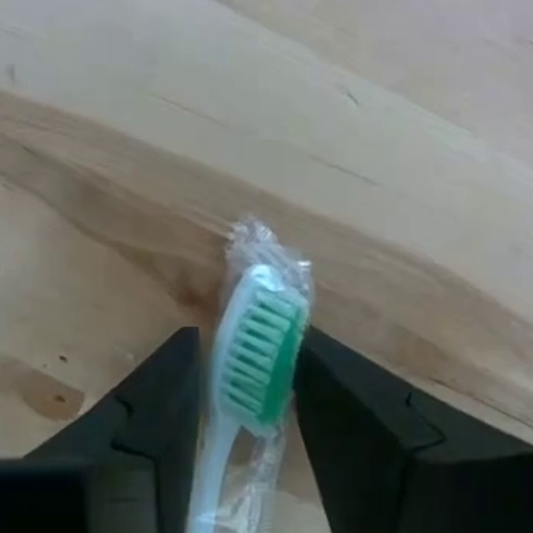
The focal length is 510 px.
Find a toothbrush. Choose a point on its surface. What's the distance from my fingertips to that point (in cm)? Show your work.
Where the fingertips would meet: at (255, 355), depth ≈ 10.9 cm
Toothbrush: at (266, 314), depth ≈ 9.6 cm
Ahead = object depth - fingertip depth = 9.6 - 10.9 = -1.3 cm
Right of the fingertips ≈ 0.1 cm
Down from the fingertips ≈ -1.0 cm
Distance = sqrt(ahead^2 + right^2 + down^2) = sqrt((-1.3)^2 + 0.1^2 + (-1.0)^2) = 1.6 cm
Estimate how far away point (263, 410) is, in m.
0.096
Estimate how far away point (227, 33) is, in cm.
10.8
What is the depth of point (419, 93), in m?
0.109
